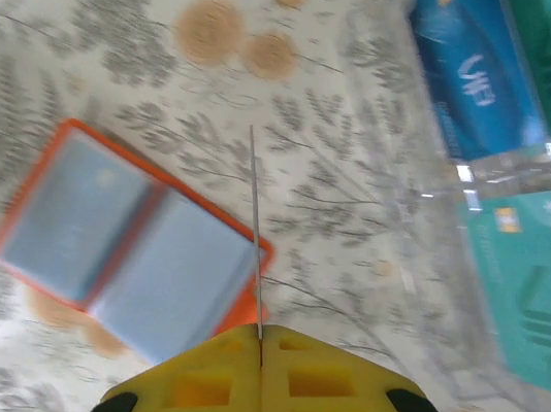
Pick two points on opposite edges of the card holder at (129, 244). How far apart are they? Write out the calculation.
Real span ≈ 9.9 cm
Edge pixels: (96, 320), (182, 183)
Span in pixels = √((182 - 96)² + (320 - 183)²) = 162 px
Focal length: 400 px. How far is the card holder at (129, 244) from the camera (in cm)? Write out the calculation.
Distance from the camera = focal length × real span / span in pixels = 400 × 9.9 / 162 = 24.4 cm
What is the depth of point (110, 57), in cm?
25.7
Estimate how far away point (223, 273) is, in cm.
23.2
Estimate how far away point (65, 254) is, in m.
0.24
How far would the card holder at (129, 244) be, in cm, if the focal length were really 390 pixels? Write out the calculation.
Distance from the camera = focal length × real span / span in pixels = 390 × 9.9 / 162 = 23.8 cm
